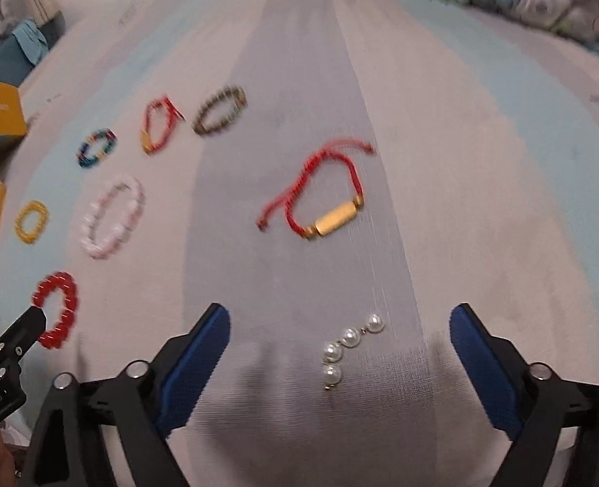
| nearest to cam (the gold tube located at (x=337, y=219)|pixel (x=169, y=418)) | pixel (x=169, y=418) |
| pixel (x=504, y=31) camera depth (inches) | 14.2 |
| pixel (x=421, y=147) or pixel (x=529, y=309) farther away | pixel (x=421, y=147) |
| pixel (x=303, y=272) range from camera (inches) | 7.2 |
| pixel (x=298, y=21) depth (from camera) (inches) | 16.1 |
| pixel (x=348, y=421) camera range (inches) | 5.5 |
